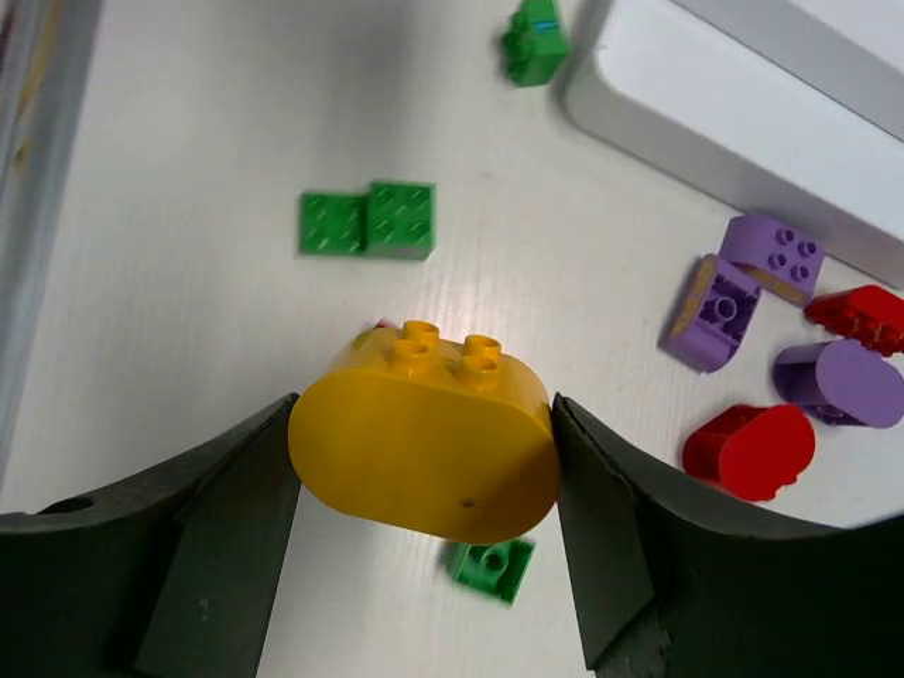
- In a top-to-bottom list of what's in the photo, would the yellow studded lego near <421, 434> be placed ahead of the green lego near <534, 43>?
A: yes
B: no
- B
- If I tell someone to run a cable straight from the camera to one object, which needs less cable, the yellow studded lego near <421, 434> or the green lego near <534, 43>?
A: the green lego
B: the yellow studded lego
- B
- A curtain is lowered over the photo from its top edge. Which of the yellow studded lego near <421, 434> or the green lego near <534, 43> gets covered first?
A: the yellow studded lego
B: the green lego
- B
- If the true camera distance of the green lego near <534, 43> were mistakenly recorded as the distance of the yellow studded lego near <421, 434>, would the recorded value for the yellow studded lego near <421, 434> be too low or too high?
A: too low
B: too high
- B
